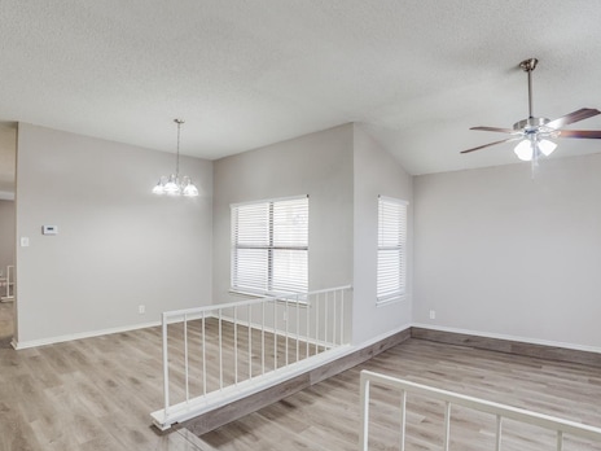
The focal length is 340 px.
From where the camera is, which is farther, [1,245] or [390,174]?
[1,245]

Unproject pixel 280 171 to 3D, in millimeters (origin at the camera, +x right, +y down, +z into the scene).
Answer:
(-262, -749, 4924)

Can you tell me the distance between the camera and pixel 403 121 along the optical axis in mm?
3922

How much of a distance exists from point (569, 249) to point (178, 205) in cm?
552

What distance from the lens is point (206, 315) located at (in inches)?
228

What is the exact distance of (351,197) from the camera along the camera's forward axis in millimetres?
4005

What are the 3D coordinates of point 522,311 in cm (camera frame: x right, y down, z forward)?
(289, 112, 418)

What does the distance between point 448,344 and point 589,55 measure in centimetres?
366

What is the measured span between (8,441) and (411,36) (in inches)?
151

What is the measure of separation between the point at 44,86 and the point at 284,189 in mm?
2693

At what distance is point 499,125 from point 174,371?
4276mm

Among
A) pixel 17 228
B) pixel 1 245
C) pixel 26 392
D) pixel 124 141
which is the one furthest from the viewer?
pixel 1 245

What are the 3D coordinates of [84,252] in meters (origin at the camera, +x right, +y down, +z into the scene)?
(-2.85, 0.37, 4.76)

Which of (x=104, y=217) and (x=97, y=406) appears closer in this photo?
(x=97, y=406)

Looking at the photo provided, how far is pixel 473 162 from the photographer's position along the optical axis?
451 cm

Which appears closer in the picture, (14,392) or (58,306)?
(14,392)

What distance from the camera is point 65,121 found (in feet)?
14.0

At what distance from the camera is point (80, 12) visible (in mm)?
2316

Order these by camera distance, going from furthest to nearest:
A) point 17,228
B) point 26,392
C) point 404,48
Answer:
1. point 17,228
2. point 26,392
3. point 404,48

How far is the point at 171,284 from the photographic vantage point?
552 centimetres

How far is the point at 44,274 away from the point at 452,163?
5.47 meters

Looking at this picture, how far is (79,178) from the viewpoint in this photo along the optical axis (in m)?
4.77

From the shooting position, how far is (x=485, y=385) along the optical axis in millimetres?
3232
